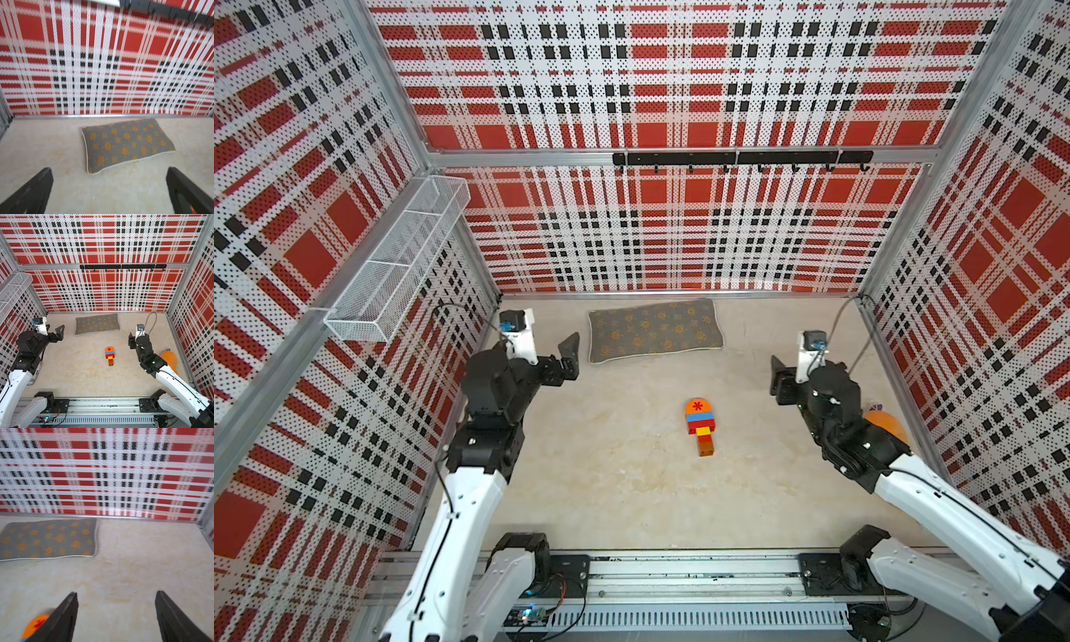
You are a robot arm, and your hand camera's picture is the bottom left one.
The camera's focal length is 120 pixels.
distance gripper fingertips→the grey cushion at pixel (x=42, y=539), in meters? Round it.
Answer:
About 0.40 meters.
